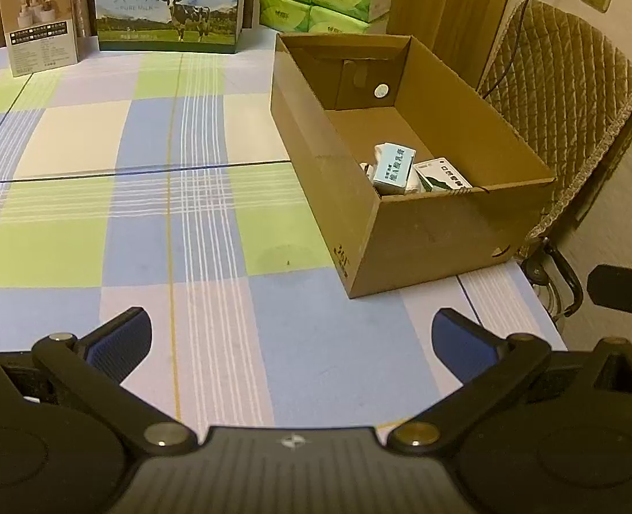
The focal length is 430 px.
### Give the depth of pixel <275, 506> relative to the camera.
0.050 metres.

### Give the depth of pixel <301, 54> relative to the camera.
0.547 metres.

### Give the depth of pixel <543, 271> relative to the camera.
0.632 metres.

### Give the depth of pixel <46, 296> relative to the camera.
0.365 metres.

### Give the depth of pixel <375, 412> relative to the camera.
0.352 metres.

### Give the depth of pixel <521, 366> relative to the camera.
0.084 metres.

